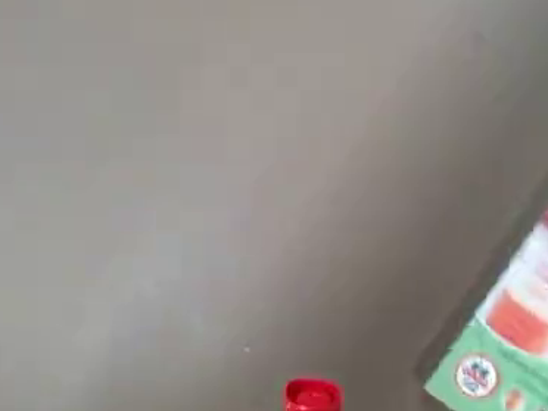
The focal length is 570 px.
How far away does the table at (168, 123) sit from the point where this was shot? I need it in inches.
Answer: 18.8
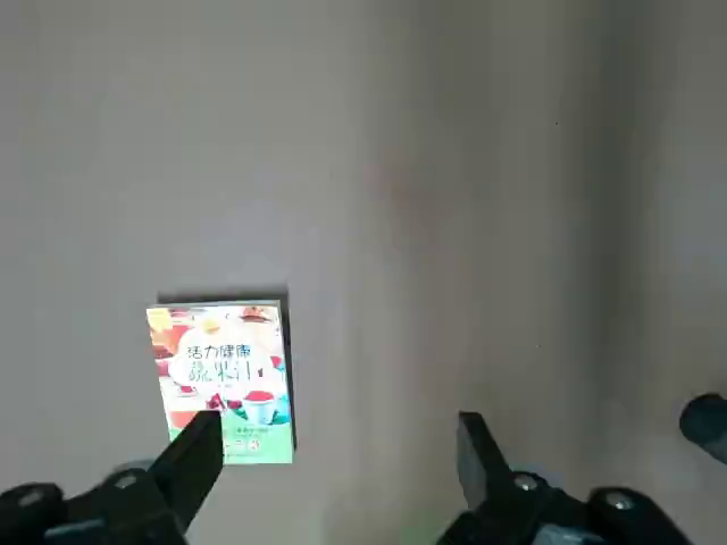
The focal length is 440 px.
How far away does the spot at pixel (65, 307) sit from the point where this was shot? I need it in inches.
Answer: 22.8
